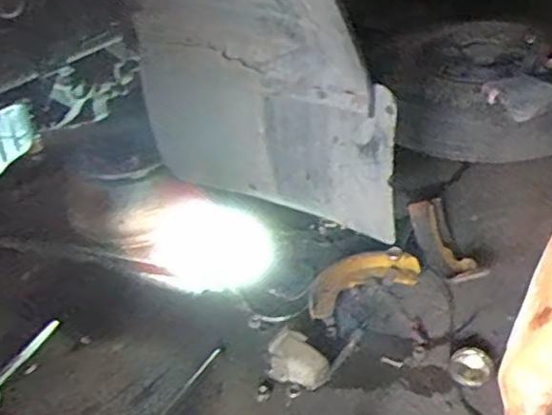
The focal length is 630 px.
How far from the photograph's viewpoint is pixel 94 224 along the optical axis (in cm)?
155.3

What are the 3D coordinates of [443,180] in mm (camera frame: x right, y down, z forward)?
(439, -71, 1619)

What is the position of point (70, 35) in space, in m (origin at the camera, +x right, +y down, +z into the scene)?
(-0.290, -0.244, 0.925)

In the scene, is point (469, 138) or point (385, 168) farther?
point (469, 138)

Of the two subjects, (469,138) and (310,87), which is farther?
(469,138)

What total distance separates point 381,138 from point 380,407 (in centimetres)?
49.9

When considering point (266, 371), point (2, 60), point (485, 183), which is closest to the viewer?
point (2, 60)

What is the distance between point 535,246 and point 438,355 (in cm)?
37.6

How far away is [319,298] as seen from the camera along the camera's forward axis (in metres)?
1.24

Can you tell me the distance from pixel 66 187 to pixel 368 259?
0.67 meters

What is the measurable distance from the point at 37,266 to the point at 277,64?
90.4 centimetres

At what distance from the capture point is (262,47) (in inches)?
35.12

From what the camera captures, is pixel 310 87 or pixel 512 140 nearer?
pixel 310 87

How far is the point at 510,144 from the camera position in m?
1.57

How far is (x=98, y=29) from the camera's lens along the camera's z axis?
0.98 m

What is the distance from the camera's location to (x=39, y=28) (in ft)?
2.71

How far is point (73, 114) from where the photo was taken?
1.18 m

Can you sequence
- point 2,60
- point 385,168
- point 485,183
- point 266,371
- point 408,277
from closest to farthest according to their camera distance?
point 2,60
point 385,168
point 266,371
point 408,277
point 485,183

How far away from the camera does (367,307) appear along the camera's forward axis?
127.4 cm

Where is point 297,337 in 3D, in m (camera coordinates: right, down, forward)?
(0.040, 0.234, 1.133)

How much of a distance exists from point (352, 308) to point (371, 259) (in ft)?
0.41

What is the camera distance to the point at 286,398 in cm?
111.3

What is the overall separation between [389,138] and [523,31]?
1155 mm
